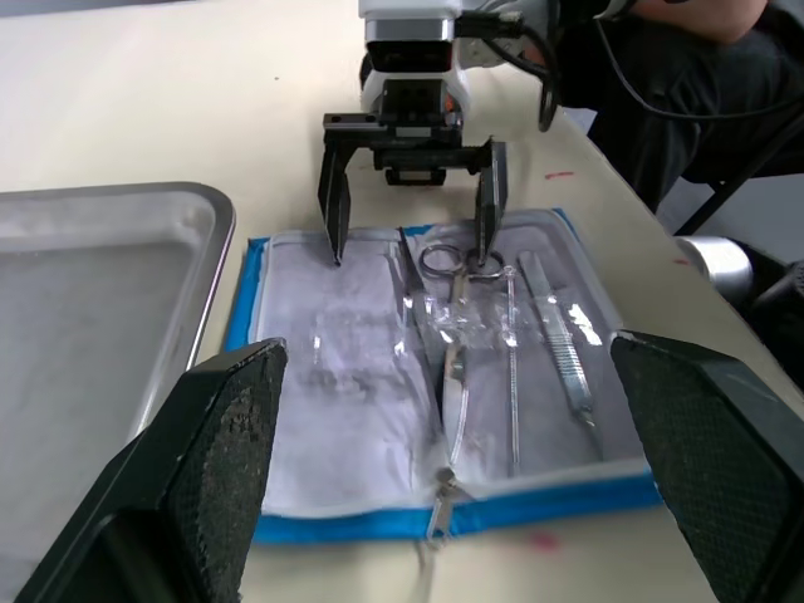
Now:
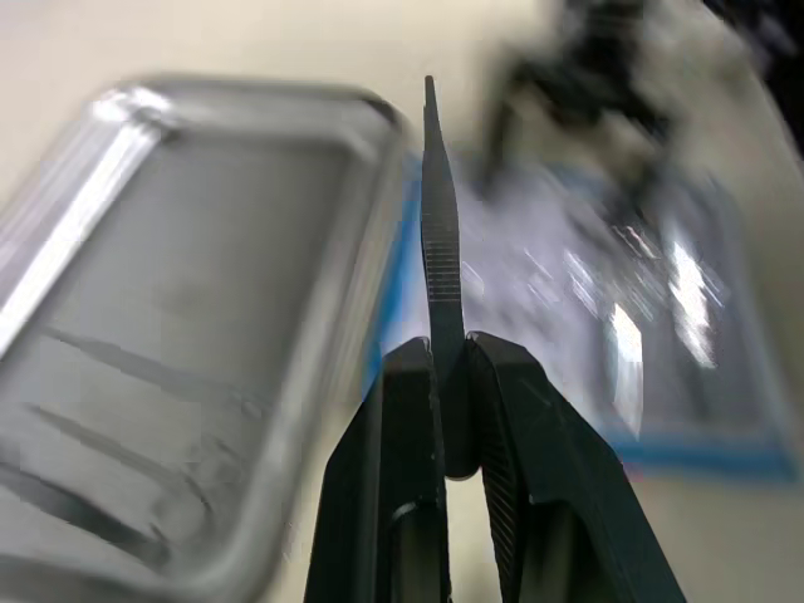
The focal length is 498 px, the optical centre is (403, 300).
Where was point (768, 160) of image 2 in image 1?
[600, 183]
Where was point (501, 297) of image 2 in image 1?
[364, 356]
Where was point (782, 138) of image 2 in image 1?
[606, 165]
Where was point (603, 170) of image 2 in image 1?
[452, 216]
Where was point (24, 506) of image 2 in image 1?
out of view
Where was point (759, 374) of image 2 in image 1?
hidden
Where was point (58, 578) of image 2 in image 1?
out of view
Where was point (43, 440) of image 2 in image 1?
out of view
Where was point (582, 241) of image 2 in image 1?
[443, 284]
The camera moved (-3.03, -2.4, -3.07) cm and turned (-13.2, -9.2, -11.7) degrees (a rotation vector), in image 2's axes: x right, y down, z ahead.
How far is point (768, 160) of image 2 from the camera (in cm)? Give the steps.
In image 1: (600, 183)
Lens distortion: small
Without the rotation = (600, 183) rotated by (13.2, 9.2, 11.7) degrees = (757, 97)
Shift in y = 97 − 160 = -63 px
Pixels from centre = 97 − 300 = -203 px
Depth = (focal length × move down − pixels from centre × move ahead) ÷ shift = (498 × (-2.4) − (-203) × (-3.07)) ÷ (-63) = (-1195.2 − 623.21) ÷ (-63) = -1818.41 ÷ (-63) = 28.9 cm
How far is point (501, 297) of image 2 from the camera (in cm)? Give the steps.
In image 1: (364, 356)
Lens distortion: small
Without the rotation = (364, 356) rotated by (13.2, 9.2, 11.7) degrees = (445, 240)
Shift in y = 240 − 297 = -57 px
Pixels from centre = 240 − 300 = -60 px
Depth = (focal length × move down − pixels from centre × move ahead) ÷ shift = (498 × (-2.4) − (-60) × (-3.07)) ÷ (-57) = (-1195.2 − 184.2) ÷ (-57) = -1379.4 ÷ (-57) = 24.2 cm
